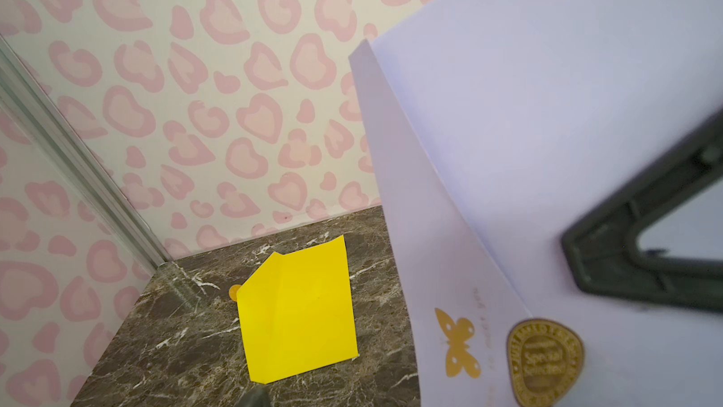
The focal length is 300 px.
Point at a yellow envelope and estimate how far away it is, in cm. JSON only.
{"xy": [294, 304], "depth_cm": 42.7}
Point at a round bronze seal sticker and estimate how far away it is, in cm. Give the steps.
Pixel: (546, 348)
Opposite edges: (542, 319), (552, 405)
Span in the image = √((552 - 542)² + (405 - 319)²) = 87 px
Physical span ≈ 2.2 cm
Depth = focal length × physical span / span in the image = 300 × 2.2 / 87 = 7.6 cm
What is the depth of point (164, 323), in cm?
45.1
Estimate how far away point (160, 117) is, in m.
0.470
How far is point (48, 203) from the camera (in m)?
0.438
